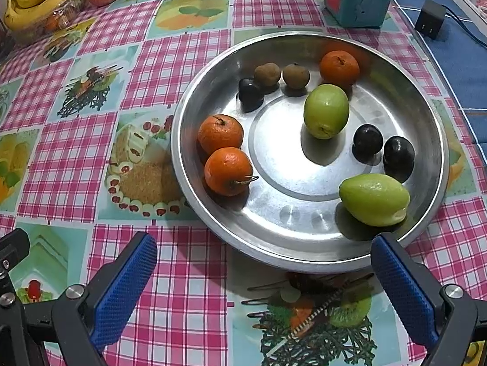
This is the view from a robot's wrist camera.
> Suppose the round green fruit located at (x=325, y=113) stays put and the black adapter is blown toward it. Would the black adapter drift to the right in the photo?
No.
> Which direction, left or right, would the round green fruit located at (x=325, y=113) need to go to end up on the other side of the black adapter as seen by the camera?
Right.
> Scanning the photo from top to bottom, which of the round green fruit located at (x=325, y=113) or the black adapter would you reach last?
The round green fruit.
